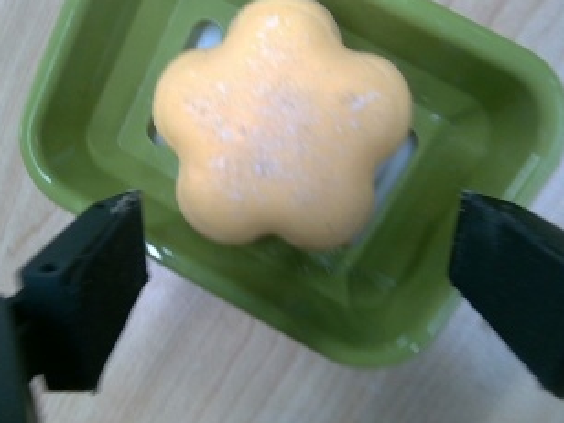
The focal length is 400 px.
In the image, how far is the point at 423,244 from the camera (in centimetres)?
12.4

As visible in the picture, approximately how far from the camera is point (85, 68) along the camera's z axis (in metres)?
0.101

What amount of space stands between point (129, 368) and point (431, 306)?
0.389ft

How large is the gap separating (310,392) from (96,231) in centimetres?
11.4

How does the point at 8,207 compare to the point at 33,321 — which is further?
the point at 8,207

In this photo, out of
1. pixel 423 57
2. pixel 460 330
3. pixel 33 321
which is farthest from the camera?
pixel 460 330

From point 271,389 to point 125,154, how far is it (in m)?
0.102

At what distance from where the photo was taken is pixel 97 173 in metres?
0.107

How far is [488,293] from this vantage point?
0.083m

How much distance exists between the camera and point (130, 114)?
0.381 feet

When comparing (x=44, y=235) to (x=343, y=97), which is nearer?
(x=343, y=97)

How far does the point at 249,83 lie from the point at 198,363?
124mm

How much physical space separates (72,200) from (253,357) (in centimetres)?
9.1

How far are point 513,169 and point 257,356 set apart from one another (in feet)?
0.347

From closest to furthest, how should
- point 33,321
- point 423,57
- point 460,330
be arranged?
point 33,321, point 423,57, point 460,330

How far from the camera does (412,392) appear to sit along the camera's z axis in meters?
0.149

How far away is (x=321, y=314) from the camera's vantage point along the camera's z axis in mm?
112

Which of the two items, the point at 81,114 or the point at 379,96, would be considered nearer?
the point at 379,96

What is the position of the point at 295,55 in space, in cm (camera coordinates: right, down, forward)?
(0.2, -2.4, 6.1)

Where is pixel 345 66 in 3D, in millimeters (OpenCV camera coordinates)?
(10, -22, 62)

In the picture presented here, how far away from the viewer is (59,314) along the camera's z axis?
59mm

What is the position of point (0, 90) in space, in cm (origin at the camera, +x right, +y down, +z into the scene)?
(-10.4, -4.5, 13.9)

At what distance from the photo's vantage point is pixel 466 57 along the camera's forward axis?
9.5cm
